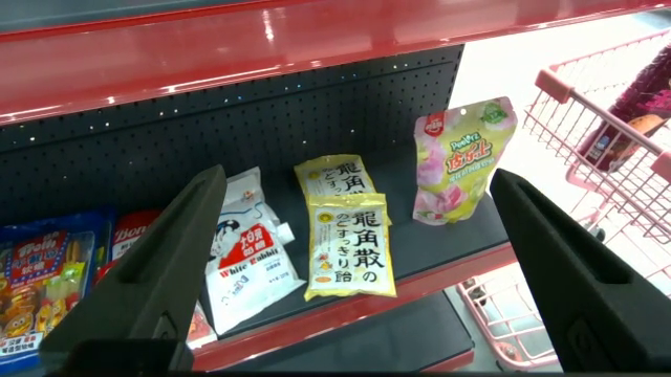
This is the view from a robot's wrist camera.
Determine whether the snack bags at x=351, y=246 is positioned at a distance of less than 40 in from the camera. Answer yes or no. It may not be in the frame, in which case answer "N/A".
Yes
